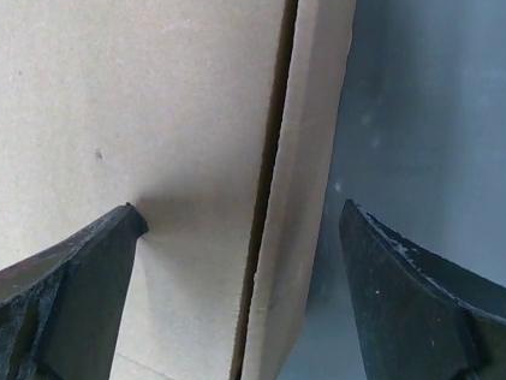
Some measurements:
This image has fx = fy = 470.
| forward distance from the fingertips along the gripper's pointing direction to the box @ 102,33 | 1.5 in |
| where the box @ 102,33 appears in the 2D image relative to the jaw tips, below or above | Above |
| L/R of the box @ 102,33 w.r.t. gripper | Left |
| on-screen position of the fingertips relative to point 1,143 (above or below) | Below |
